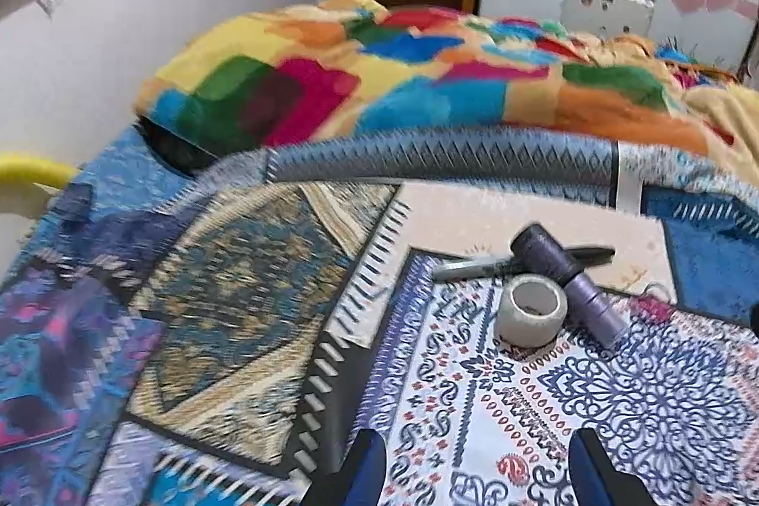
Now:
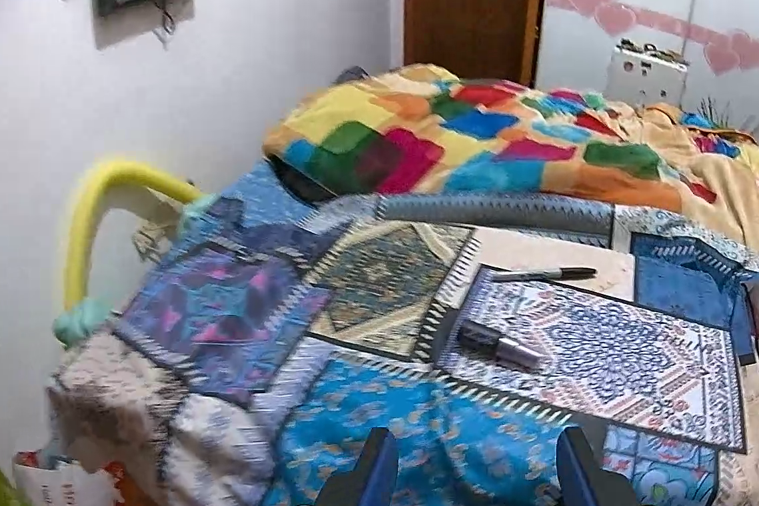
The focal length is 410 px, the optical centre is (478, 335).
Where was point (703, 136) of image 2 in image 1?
[682, 72]
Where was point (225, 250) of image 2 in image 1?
[47, 268]
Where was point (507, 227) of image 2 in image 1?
[452, 179]
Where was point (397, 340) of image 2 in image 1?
[259, 427]
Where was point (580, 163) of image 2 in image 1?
[559, 84]
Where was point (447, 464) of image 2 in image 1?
out of view
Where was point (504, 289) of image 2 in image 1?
[456, 296]
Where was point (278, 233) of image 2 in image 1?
[113, 229]
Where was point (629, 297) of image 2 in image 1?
[670, 296]
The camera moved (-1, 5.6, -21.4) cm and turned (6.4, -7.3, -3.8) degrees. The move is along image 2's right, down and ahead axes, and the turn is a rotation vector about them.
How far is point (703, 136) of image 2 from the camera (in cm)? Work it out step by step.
Match in image 1: (682, 72)
Lens distortion: too large to triangulate
Depth by eye: about 104.6 cm
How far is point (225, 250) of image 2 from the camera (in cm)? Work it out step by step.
Match in image 1: (47, 268)
Lens distortion: too large to triangulate
Depth by eye: about 47.2 cm
